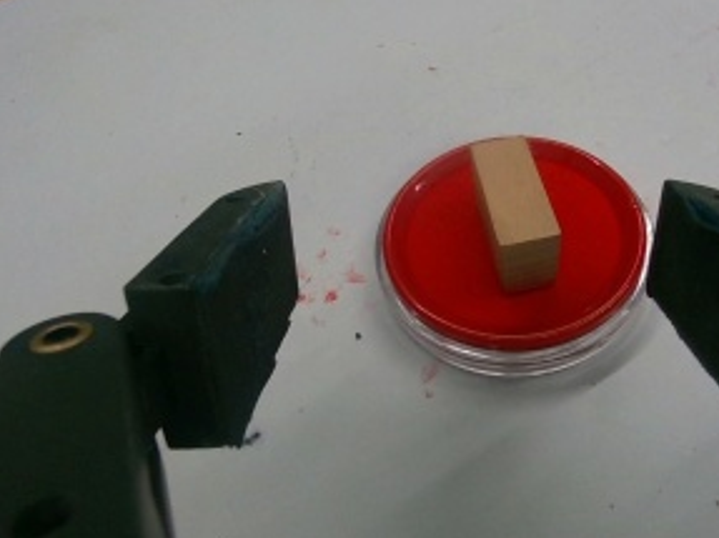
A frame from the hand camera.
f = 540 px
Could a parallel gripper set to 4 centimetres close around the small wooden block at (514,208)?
yes
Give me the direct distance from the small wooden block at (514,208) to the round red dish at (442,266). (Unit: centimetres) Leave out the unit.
3
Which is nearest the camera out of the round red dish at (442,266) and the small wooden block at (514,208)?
small wooden block
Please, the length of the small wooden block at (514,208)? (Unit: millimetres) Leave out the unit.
41
